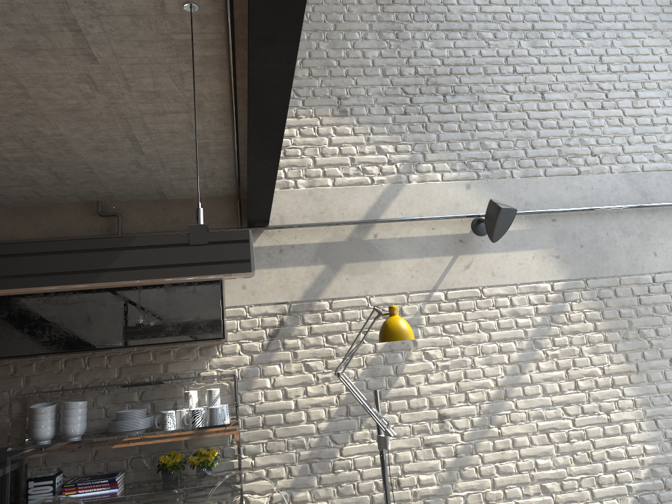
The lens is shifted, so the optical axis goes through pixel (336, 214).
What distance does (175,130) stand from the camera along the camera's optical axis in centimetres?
276

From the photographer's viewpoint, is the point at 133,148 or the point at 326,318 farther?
the point at 326,318

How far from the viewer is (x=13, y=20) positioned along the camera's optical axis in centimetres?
179

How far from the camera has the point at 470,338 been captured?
4.01 meters

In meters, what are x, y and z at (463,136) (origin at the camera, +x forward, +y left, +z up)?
(4.36, -0.96, 0.58)

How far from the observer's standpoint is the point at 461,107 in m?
4.42

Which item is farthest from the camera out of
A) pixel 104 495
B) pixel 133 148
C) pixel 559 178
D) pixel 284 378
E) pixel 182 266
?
pixel 559 178

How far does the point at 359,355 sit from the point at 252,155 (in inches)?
73.1

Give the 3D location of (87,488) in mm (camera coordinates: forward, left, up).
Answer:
(3228, 1381, -1525)

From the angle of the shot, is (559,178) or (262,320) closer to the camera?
(262,320)

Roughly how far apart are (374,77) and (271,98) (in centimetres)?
252

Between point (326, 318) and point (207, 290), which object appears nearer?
point (207, 290)

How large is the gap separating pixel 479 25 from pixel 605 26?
3.61ft

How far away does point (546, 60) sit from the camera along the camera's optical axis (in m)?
4.63

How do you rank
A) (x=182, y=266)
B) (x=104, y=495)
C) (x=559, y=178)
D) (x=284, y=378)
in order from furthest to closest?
(x=559, y=178) → (x=284, y=378) → (x=104, y=495) → (x=182, y=266)

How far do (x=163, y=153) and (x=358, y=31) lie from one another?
2.06 meters

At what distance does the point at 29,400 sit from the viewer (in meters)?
3.50

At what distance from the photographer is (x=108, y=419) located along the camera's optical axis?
3.54m

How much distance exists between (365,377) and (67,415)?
5.96ft

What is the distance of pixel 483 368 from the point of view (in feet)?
13.1

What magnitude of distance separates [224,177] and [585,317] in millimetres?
2727

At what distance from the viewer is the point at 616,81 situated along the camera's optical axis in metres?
4.69

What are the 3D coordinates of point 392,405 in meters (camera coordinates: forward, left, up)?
(3.83, -0.37, -1.26)
